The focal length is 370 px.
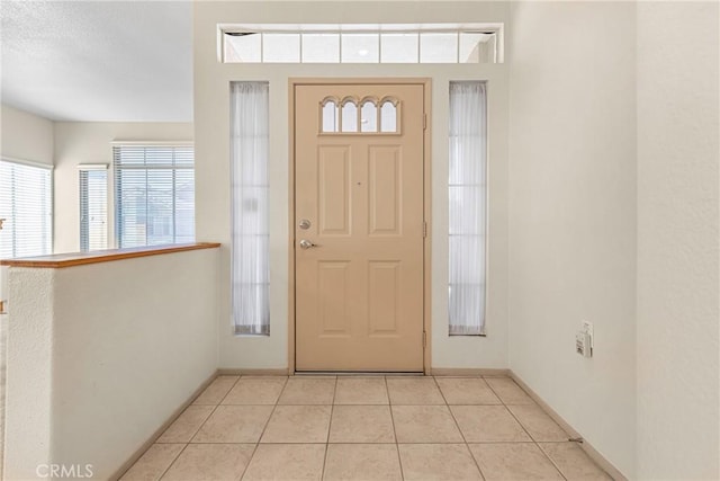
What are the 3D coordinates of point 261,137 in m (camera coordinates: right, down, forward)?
(-0.72, -0.75, 2.75)

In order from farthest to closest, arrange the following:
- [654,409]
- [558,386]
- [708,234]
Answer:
[558,386], [654,409], [708,234]

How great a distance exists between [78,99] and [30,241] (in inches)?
93.7

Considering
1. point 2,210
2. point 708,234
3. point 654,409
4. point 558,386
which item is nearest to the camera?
point 708,234

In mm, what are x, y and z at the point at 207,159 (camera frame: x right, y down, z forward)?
(-1109, -589, 2713)

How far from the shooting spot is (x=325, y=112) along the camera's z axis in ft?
8.93

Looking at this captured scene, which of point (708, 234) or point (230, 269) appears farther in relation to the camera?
point (230, 269)

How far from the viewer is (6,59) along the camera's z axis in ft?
12.5

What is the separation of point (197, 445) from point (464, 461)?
4.20ft

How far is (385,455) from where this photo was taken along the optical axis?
5.71 ft

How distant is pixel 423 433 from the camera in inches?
76.2

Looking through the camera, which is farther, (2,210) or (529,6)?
(2,210)

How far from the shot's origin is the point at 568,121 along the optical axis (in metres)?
1.91

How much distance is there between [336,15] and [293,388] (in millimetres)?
2623

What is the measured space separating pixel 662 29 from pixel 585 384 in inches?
59.4

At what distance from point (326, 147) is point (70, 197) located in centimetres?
539

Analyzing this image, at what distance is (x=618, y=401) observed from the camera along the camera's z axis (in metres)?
1.57

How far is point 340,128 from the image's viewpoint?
2717mm

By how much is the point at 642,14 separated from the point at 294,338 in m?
2.56

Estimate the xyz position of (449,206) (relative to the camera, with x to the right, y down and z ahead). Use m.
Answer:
(0.65, -0.25, 2.71)

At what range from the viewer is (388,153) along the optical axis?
2705 millimetres

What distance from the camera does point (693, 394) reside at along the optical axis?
1197 mm
